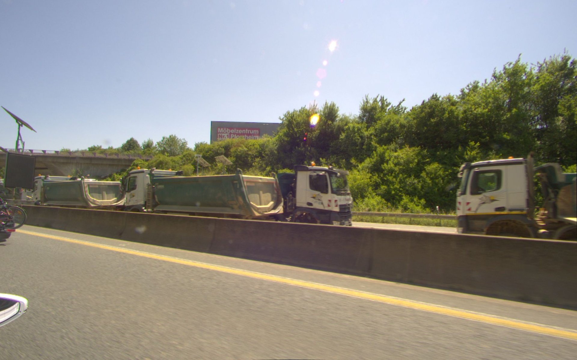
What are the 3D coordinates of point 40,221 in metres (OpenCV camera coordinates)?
(-10.91, 1.52, 12.96)

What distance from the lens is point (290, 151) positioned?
44413 mm

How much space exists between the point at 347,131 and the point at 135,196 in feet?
90.5

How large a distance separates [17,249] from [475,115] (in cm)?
3197

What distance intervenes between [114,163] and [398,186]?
5825 centimetres

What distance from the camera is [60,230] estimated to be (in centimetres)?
1081

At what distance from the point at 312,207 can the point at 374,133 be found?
24.2 metres

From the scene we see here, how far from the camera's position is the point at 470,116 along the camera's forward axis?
27460mm

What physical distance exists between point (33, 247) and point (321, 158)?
3296 centimetres

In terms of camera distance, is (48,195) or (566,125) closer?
(48,195)

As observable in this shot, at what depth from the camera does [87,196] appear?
17.9 m

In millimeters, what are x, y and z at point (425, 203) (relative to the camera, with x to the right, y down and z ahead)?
(11501, 1433, 24782)

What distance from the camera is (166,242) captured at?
8.20 m

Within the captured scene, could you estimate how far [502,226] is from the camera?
33.4 ft

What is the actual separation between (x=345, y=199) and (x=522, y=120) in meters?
26.0

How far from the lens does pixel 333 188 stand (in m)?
12.4

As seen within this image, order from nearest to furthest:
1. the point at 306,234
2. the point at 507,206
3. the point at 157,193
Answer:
1. the point at 306,234
2. the point at 507,206
3. the point at 157,193

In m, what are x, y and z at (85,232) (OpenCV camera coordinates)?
(-7.31, 1.60, 10.58)

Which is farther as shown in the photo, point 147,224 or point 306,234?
point 147,224

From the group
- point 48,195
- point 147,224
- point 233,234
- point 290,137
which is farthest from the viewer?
point 290,137

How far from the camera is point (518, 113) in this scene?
24.9 m

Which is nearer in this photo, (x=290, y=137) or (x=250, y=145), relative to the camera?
(x=290, y=137)

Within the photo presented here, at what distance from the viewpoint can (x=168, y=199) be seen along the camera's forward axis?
13786 mm
